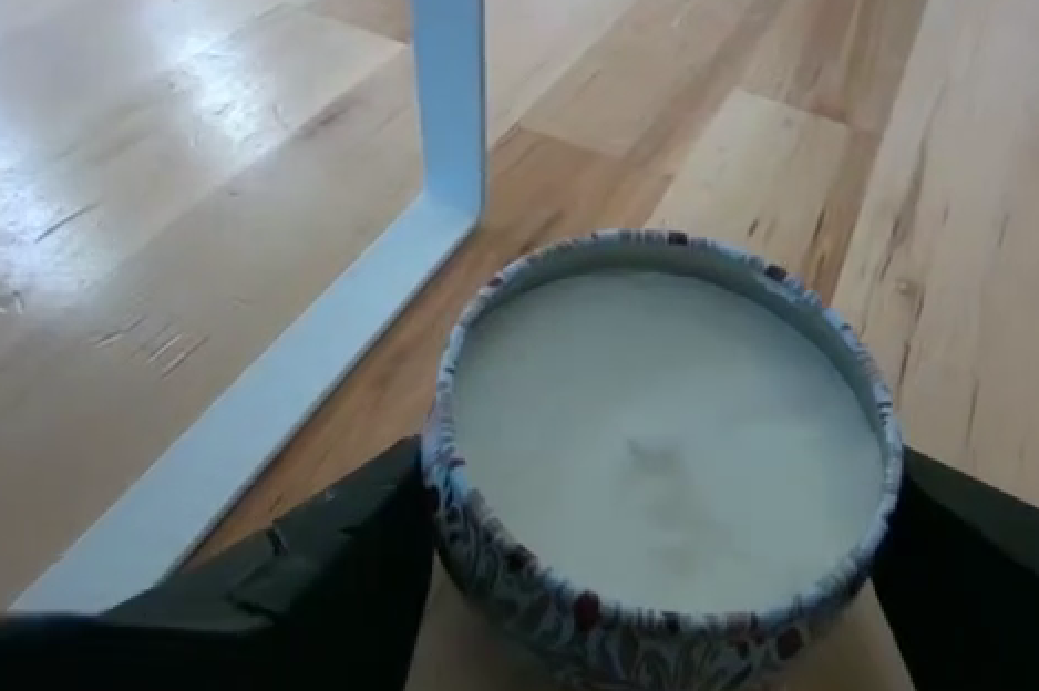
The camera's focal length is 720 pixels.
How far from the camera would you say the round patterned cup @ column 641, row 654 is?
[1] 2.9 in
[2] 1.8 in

1

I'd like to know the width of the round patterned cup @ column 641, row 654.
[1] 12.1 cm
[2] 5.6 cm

2

